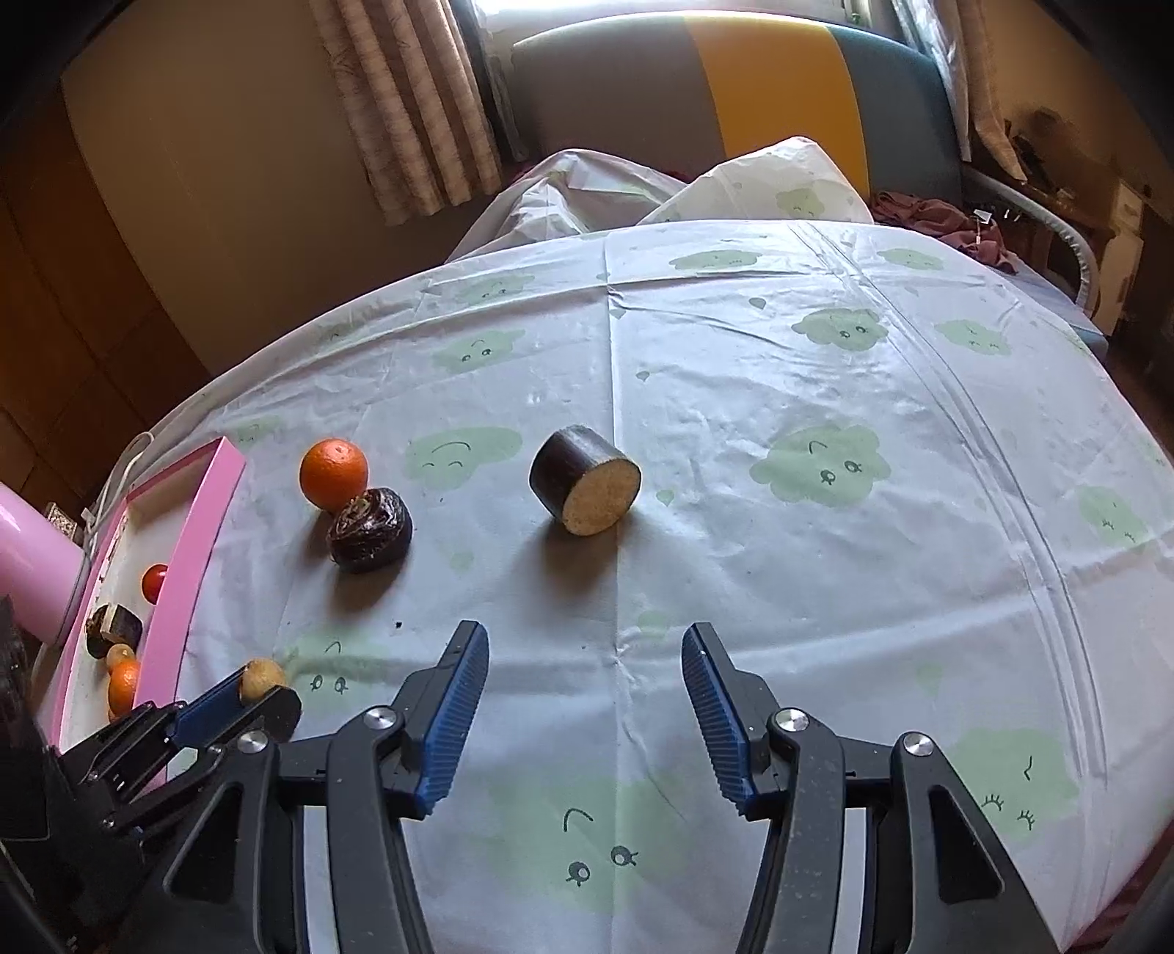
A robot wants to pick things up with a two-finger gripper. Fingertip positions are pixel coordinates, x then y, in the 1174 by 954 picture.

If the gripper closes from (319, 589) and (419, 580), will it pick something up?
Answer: No

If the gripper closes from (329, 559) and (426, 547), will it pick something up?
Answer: Yes

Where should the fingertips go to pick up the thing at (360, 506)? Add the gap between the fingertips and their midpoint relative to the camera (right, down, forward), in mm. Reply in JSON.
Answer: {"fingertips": [[329, 589], [424, 492]], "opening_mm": 65, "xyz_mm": [-96, 13, 192]}

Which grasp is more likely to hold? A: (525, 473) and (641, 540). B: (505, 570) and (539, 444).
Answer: A

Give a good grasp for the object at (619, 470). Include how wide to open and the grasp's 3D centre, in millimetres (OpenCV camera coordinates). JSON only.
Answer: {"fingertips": [[533, 542], [634, 457]], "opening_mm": 54, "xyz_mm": [1, -6, 177]}

